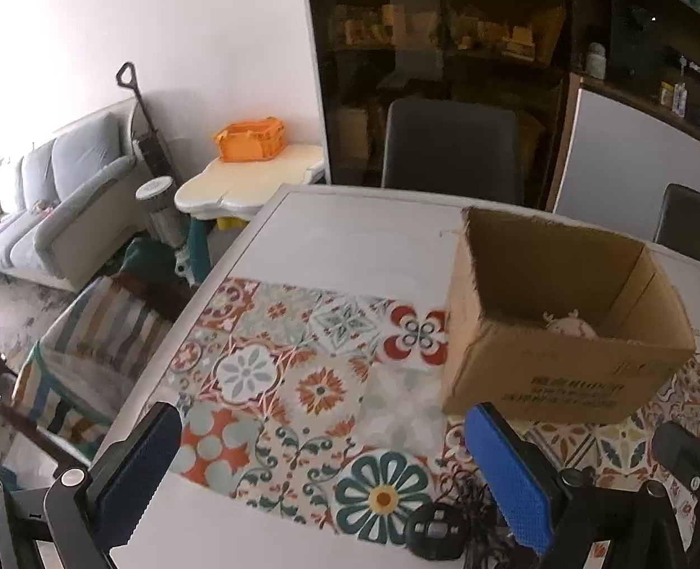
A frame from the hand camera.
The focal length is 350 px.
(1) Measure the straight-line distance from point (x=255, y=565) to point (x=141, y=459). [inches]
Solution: 9.9 inches
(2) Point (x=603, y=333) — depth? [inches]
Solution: 14.4 inches
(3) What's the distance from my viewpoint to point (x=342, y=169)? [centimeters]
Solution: 131.0 centimeters
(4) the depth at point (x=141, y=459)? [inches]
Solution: 2.8 inches
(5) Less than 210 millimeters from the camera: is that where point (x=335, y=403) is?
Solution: no
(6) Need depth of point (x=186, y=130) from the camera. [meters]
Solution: 1.640 meters
